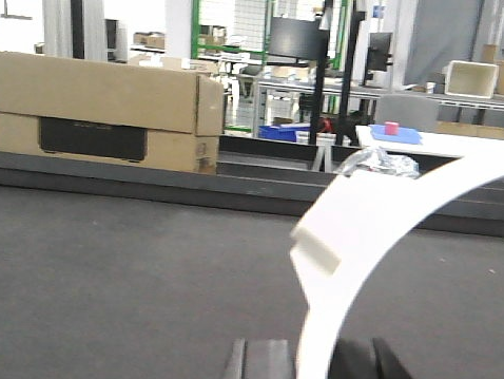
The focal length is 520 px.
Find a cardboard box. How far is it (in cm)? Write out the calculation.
Position in the image: (81, 110)
Endpoints: (97, 160), (107, 63)
Size in pixels = sqrt((107 - 97)**2 + (160 - 63)**2) = 98 px
Real size ~ 20.9 cm
Distance from the camera = focal length * real size / size in pixels = 520 * 20.9 / 98 = 110.9 cm
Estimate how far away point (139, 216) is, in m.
1.068
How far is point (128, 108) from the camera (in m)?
1.132
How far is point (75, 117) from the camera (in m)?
1.137
